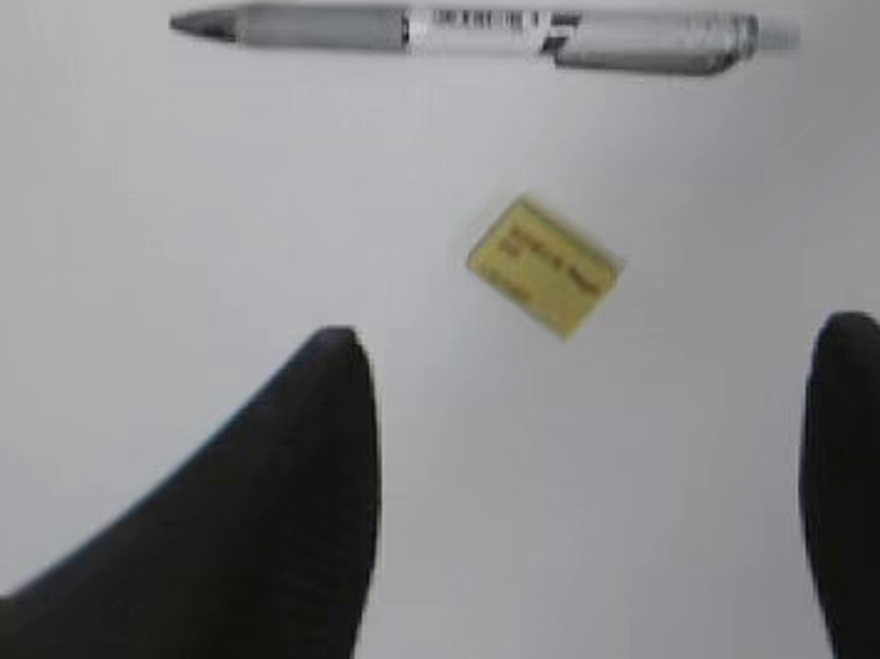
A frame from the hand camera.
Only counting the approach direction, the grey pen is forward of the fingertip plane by 17.2 centimetres.
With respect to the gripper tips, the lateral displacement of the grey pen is 2.3 centimetres left.
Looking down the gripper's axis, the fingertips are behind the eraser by 16.1 centimetres.
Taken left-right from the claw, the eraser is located 0.9 centimetres left.
